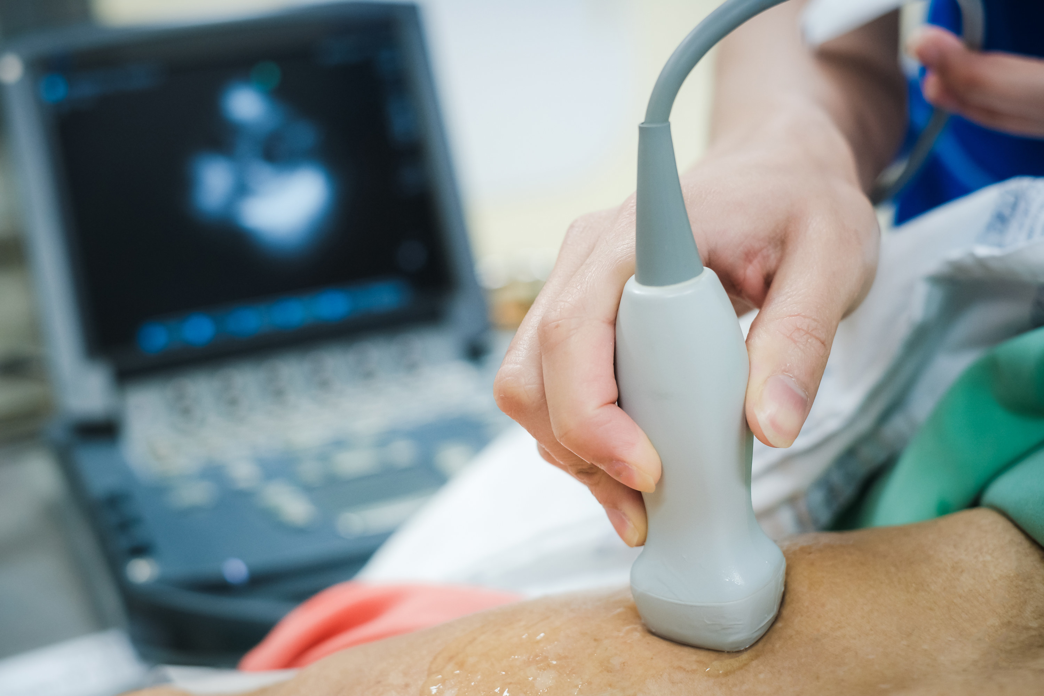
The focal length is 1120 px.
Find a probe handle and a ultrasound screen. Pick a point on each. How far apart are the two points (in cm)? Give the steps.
Probe handle: at (701, 465), depth ≈ 28.1 cm
Ultrasound screen: at (242, 186), depth ≈ 70.7 cm
Difference across the image ≈ 25.7 cm
Depth difference = 70.7 − 28.1 = 42.6 cm
Distance = √(difference across the image² + depth difference²) = √(25.7² + 42.6²) = 49.8 cm
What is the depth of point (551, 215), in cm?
93.6
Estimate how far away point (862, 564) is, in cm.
31.4
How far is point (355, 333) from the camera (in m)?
0.735
